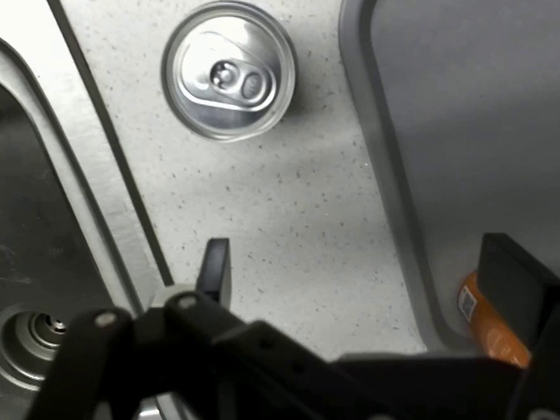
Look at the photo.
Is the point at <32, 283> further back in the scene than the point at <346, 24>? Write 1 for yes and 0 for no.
1
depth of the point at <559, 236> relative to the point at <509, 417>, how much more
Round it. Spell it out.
Twenty-five centimetres
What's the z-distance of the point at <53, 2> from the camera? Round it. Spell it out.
Twenty-seven centimetres
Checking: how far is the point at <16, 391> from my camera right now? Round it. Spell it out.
Fifty centimetres
